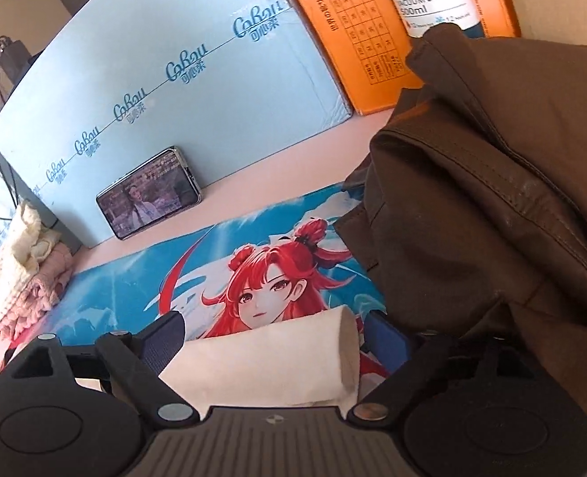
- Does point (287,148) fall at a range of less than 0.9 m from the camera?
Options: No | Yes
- Yes
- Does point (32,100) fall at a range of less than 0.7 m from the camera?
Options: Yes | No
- Yes
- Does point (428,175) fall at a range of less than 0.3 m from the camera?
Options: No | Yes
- Yes
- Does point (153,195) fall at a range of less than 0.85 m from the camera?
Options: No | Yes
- Yes
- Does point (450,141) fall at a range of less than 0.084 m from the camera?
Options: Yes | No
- No
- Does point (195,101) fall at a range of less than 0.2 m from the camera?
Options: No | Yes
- No
